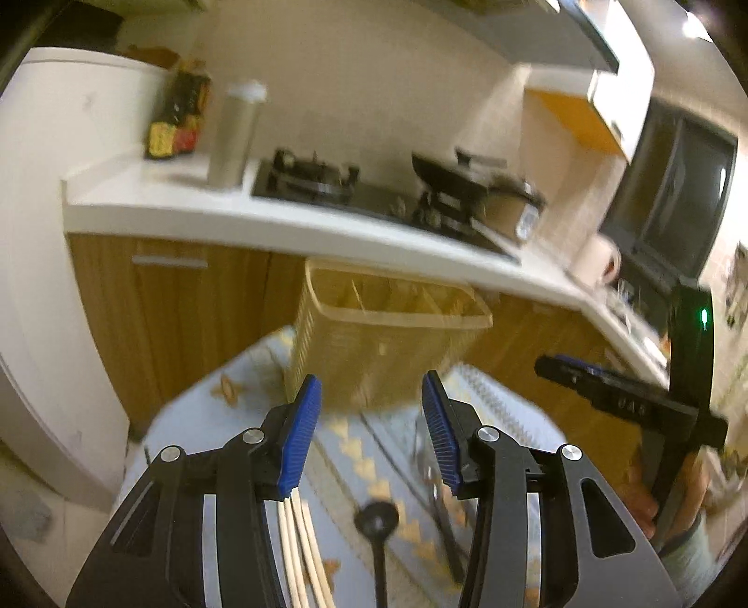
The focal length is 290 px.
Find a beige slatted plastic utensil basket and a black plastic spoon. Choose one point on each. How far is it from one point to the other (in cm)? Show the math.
Beige slatted plastic utensil basket: pixel (372, 330), depth ~ 22.4 cm
Black plastic spoon: pixel (377, 520), depth ~ 21.2 cm
Difference in the image plane ~ 17.7 cm
Depth difference = 22.4 - 21.2 = 1.2 cm
Distance = sqrt(difference in the image plane**2 + depth difference**2) = sqrt(17.7**2 + 1.2**2) = 17.7 cm
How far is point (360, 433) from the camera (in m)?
0.29
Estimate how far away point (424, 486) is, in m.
0.26
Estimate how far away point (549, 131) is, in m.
1.00
